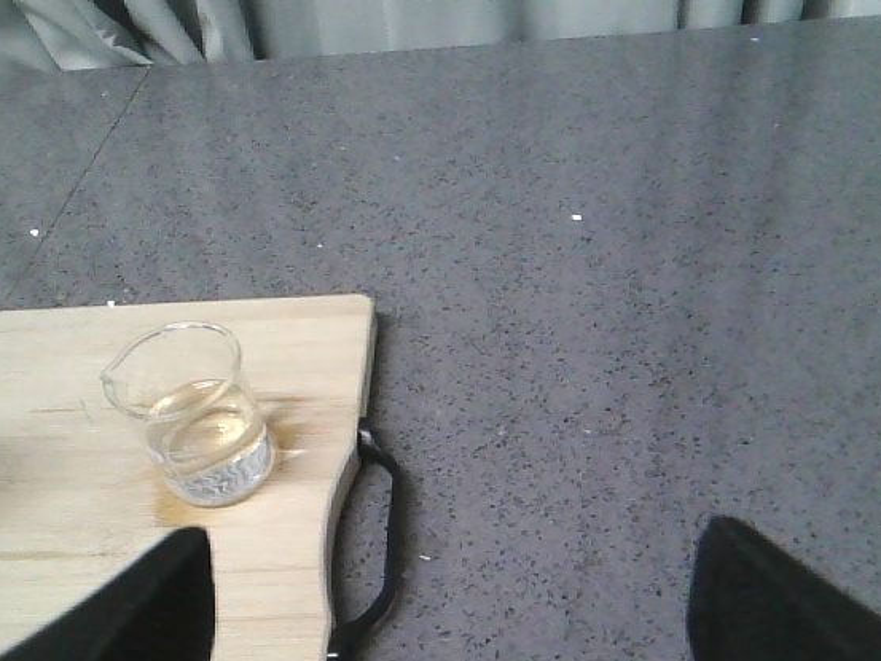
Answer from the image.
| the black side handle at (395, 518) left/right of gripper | left |
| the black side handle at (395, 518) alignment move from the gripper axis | 2.5 cm to the left, 9.9 cm down |
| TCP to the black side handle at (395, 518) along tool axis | 17.7 cm |
